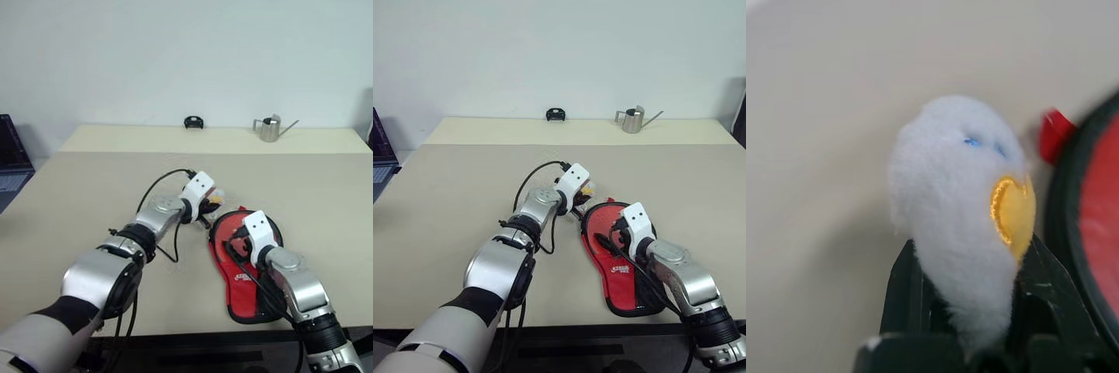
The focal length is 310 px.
Estimate depth: the spot at (1007, 312). Answer in cm. Leave out the unit.
6.3
In this picture, how far from the camera is the fluffy charm at (959, 213) (cm)? Leave out the unit.
5.9
Now determine: the spot at (1108, 177) or the spot at (976, 161), which is farther from the camera?
spot at (1108, 177)
For this image, determine the depth of the spot at (1069, 207). Answer in cm. Leave out the unit.
12.3
Range to the spot at (1045, 183) (cm)? Leave out the unit.
14.4
camera to the spot at (937, 311) distance pls
Answer in cm. Leave out the unit.
6.1
How far do you reckon the fluffy charm at (959, 213) is from the spot at (956, 168) (cm)? Leave out the unit.
0.9
